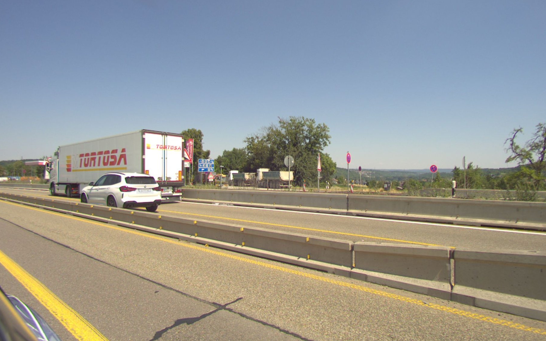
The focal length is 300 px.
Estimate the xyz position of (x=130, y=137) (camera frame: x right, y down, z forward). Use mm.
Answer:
(-8094, -1800, 17016)

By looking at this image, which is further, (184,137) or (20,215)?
(184,137)

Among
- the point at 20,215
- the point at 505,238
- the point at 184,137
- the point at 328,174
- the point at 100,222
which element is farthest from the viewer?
the point at 328,174

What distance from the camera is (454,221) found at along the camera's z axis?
380 inches

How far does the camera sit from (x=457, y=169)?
73.4 meters

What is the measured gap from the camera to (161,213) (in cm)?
1338

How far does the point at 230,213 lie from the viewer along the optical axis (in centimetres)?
1347

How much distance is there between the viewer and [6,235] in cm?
794

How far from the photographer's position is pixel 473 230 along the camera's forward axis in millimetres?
8993

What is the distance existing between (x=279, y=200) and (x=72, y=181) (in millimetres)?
17529

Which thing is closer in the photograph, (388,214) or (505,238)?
(505,238)

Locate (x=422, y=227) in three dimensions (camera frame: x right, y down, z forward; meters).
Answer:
(4.80, 1.79, 9.66)

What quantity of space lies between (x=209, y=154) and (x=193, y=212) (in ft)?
148

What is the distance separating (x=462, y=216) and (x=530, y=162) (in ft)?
127

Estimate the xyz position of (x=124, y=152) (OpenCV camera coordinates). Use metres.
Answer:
(-8.60, -1.02, 17.37)

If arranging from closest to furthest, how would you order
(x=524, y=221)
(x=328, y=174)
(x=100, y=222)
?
(x=524, y=221)
(x=100, y=222)
(x=328, y=174)

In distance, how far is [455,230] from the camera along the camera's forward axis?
8.98 m

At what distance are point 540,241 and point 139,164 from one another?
16.5m

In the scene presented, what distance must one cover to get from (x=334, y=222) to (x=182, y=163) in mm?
9933

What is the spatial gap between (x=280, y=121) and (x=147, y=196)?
54.8m

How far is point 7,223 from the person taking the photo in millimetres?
10098

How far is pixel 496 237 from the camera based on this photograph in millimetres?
7955

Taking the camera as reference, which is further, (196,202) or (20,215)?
(196,202)
